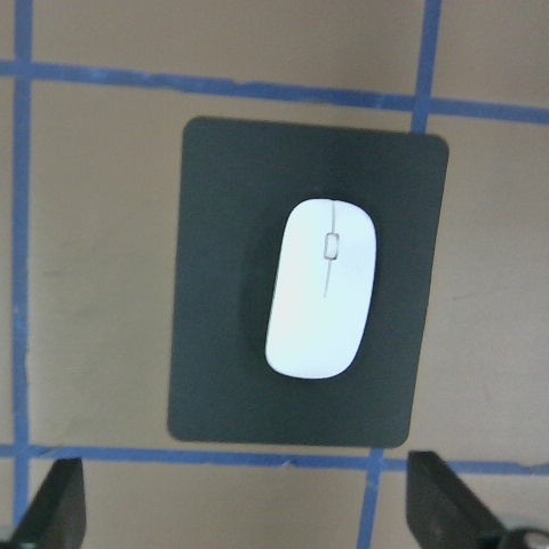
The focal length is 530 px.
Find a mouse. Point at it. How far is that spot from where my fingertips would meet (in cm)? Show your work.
Where the fingertips would meet: pixel (241, 466), depth ≈ 16.0 cm
Mouse: pixel (326, 271), depth ≈ 30.7 cm
Ahead = object depth - fingertip depth = 30.7 - 16.0 = 14.7 cm
Right of the fingertips ≈ 6.0 cm
Down from the fingertips ≈ -5.9 cm
Total distance = √(ahead² + right² + down²) = √(14.7² + 6.0² + (-5.9)²) = 16.9 cm
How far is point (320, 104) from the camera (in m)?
0.313
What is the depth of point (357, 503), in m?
0.364
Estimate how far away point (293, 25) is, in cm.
30.3
